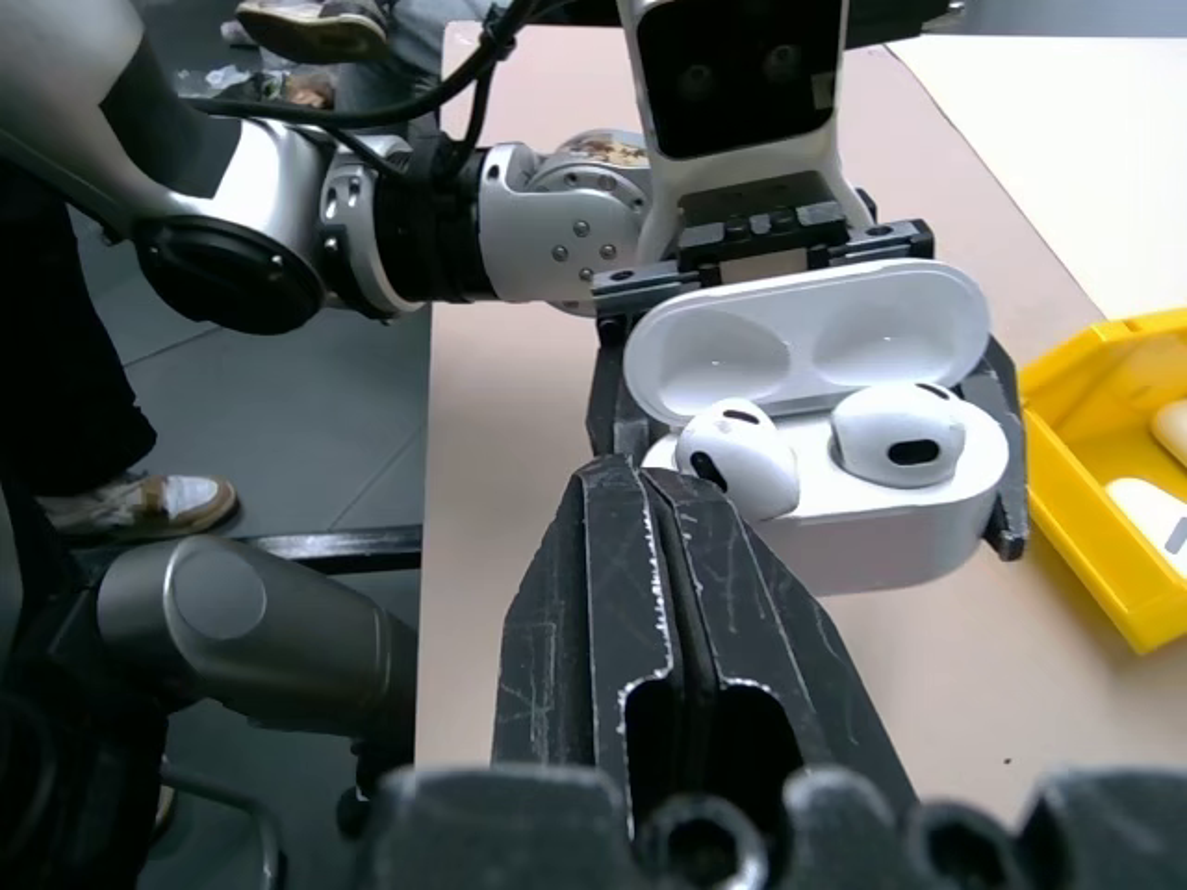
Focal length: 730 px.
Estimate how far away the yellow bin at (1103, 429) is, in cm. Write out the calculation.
Physical span: about 11.3 cm
Edge pixels: (1103, 323), (1103, 607)
Apparent span = 607 - 323 = 284 px
Distance from the camera = focal length * physical span / apparent span = 730 * 11.3 / 284 = 29.0 cm
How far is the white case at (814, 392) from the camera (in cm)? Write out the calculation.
Physical span: about 5.3 cm
Edge pixels: (795, 274), (846, 589)
Apparent span = sqrt((846 - 795)^2 + (589 - 274)^2) = 319 px
Distance from the camera = focal length * physical span / apparent span = 730 * 5.3 / 319 = 12.1 cm
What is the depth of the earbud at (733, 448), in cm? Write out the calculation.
Physical span: about 2.0 cm
Edge pixels: (693, 419), (798, 496)
Apparent span = sqrt((798 - 693)^2 + (496 - 419)^2) = 130 px
Distance from the camera = focal length * physical span / apparent span = 730 * 2.0 / 130 = 11.2 cm
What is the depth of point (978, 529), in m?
0.11
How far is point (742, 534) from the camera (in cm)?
7.3
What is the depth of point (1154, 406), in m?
0.35
